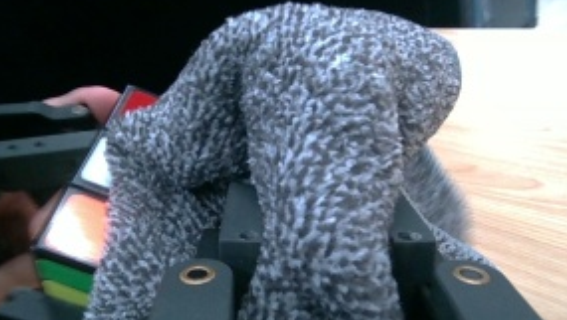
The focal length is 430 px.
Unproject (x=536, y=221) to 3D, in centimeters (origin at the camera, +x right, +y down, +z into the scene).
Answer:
(14.5, 3.6, 25.0)

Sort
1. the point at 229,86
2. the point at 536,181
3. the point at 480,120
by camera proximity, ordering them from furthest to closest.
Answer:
the point at 480,120 → the point at 536,181 → the point at 229,86

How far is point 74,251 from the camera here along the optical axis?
0.134 m

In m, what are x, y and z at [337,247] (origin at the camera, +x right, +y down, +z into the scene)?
(0.008, 0.014, 0.067)

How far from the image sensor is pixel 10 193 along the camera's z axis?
0.585ft

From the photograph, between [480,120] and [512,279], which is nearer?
[512,279]

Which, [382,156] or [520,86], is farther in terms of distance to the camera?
[520,86]

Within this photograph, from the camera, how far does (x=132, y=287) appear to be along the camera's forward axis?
9.0 centimetres

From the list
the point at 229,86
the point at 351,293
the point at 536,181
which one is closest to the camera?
the point at 351,293

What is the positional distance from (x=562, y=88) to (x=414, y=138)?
33.6cm

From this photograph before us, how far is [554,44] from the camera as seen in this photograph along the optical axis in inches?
16.62

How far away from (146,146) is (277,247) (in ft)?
0.132

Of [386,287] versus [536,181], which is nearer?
[386,287]

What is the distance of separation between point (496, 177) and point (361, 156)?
0.833ft

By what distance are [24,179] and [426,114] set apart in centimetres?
15.7

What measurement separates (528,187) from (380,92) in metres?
0.244

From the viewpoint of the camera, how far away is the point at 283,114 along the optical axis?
3.05 inches

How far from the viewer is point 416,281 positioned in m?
0.076

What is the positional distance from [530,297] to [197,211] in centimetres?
19.2

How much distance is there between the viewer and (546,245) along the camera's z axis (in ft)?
0.768

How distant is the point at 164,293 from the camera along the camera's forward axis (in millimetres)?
65

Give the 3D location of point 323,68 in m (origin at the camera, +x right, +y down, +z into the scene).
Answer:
(0.007, -0.016, 0.077)

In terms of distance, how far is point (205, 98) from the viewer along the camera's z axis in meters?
0.088
